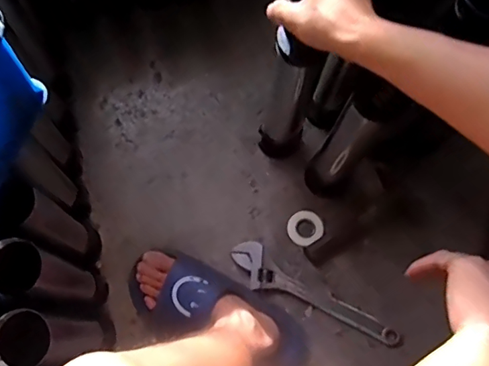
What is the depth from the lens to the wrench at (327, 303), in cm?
76.1
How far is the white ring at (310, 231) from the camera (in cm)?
80.4
